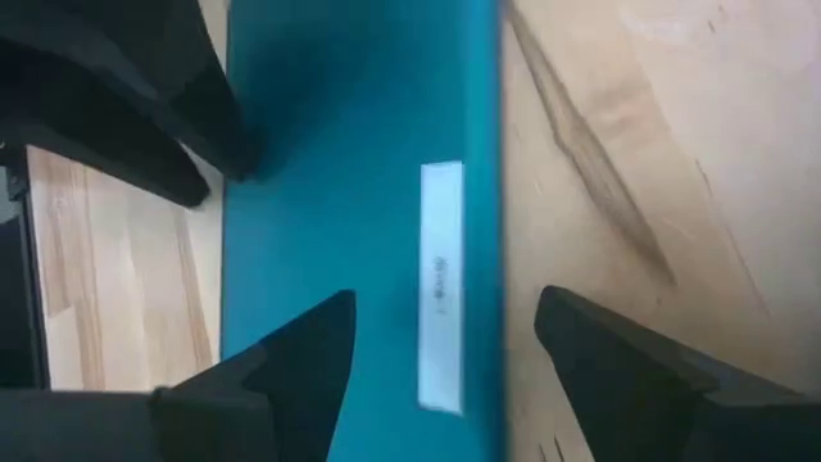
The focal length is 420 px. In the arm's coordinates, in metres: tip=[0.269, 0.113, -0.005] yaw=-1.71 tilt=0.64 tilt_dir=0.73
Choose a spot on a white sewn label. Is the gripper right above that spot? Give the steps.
White sewn label: at (439, 282)
Going straight down, the gripper lands at: (460, 302)
Error right in the picture ≈ -0.006 m
Error up in the picture ≈ 0.005 m
Picture right, in the arm's axes = (cos(yaw), sin(yaw)) = (cos(-1.71), sin(-1.71)) = (-0.139, -0.990)
Picture up, in the arm's axes = (-sin(yaw), cos(yaw)) = (0.990, -0.139)
Move = error right · picture right + error up · picture up = -0.006 · (-0.139, -0.990) + 0.005 · (0.990, -0.139) = (0.006, 0.005) m
Target = tip + move = (0.269, 0.113) + (0.006, 0.005) = (0.275, 0.118) m
Distance to move = √(0.006² + 0.005²) = 0.008 m
Lined up (within 0.02 m)? 0.008 < 0.02, so yes
